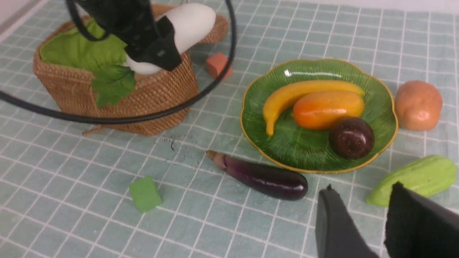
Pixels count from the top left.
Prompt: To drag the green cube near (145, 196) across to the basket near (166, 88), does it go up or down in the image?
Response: Up.

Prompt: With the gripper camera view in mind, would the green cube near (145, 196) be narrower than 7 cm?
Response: Yes.

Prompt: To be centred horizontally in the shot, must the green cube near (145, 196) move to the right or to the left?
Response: Right.

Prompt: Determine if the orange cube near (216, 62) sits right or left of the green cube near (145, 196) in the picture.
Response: Right.

